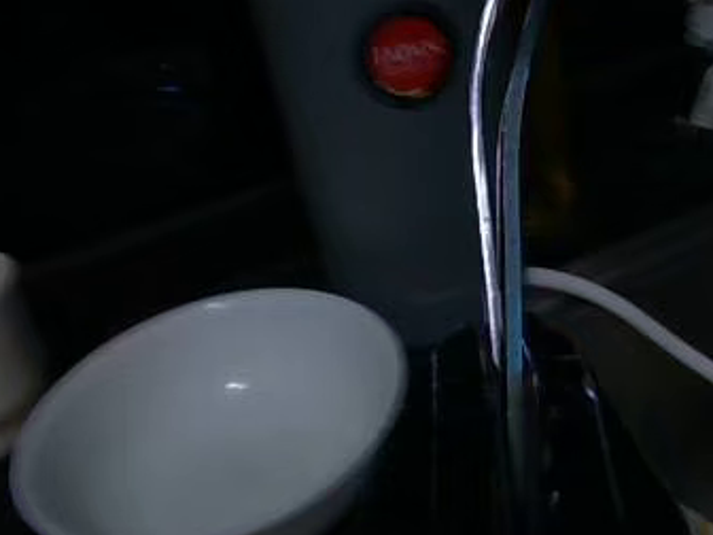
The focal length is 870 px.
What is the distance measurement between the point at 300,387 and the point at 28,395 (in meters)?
0.131

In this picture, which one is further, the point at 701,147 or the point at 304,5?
the point at 701,147

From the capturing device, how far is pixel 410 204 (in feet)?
1.302

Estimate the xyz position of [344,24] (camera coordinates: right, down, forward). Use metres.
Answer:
(-0.005, -0.102, 0.354)

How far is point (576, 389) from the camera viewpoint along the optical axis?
0.084 m

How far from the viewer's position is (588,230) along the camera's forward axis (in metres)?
0.505

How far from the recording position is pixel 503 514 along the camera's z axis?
7.4 centimetres

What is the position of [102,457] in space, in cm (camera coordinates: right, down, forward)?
(-10.4, 7.8, 37.2)

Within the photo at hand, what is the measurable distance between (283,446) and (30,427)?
0.101 meters

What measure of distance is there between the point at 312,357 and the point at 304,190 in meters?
0.081

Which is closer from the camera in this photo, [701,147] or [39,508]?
[39,508]

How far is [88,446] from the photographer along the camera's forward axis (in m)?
0.370

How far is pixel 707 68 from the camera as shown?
520 millimetres

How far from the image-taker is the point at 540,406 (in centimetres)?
8.3

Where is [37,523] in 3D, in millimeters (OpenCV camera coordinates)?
(-108, 86, 310)

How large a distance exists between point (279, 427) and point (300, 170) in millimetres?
118

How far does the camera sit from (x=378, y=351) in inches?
14.29

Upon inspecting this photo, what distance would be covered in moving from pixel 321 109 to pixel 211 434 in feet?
0.501

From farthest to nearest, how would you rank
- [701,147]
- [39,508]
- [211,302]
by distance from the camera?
[701,147] > [211,302] > [39,508]

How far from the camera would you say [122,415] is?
38.7 cm

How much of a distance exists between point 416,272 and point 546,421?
33.3 centimetres

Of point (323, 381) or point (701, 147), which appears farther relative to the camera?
point (701, 147)

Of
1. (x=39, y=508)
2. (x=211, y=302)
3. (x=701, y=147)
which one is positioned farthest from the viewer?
(x=701, y=147)
